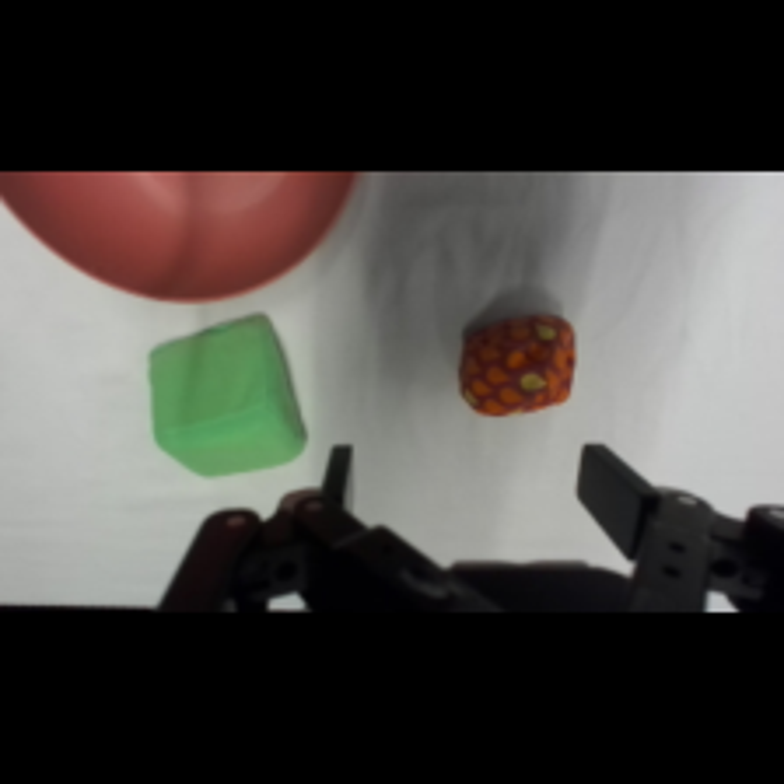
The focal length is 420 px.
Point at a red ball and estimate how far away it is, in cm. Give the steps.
Location: (519, 365)
Endpoints: (460, 365), (572, 365)
Span in pixels = 572 - 460 = 112 px
Actual span ≈ 6.3 cm
Distance = focal length * actual span / span in pixels = 420 * 6.3 / 112 = 23.6 cm
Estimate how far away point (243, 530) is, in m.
0.099
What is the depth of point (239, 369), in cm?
25.5
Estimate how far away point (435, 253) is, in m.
0.257
